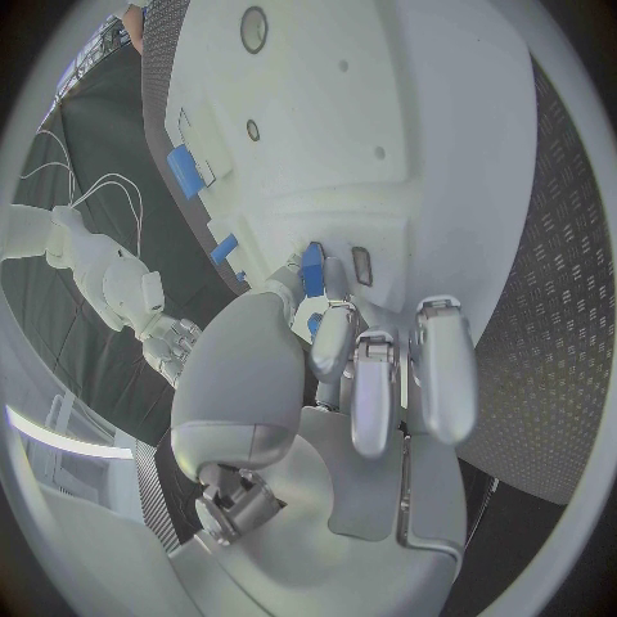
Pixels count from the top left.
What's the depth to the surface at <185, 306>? approximately 99.3 cm
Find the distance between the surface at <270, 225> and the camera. approximately 15.6 cm
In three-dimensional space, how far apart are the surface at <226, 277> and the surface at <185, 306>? approximately 69.0 cm
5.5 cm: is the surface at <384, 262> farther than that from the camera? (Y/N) Y
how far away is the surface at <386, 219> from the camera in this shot approximately 7.6 cm
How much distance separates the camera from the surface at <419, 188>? approximately 5.9 cm
